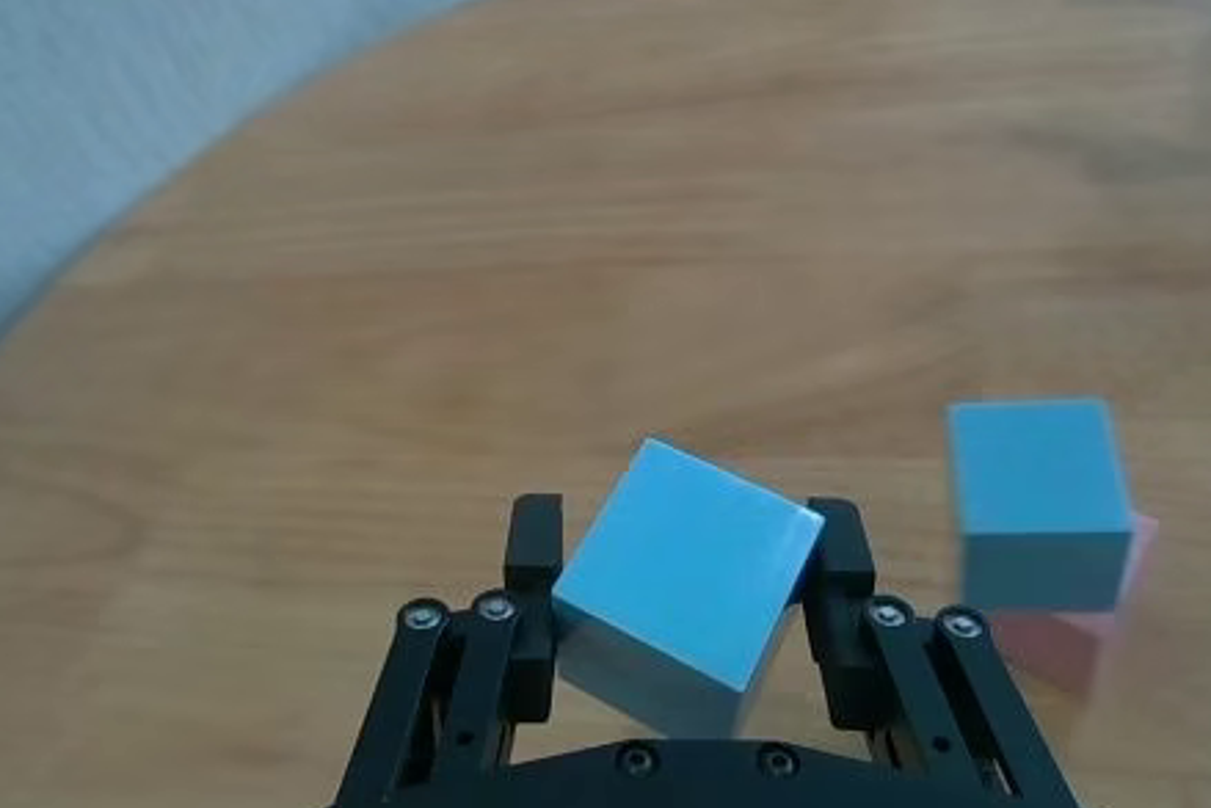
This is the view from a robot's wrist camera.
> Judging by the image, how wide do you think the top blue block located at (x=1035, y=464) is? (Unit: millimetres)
30
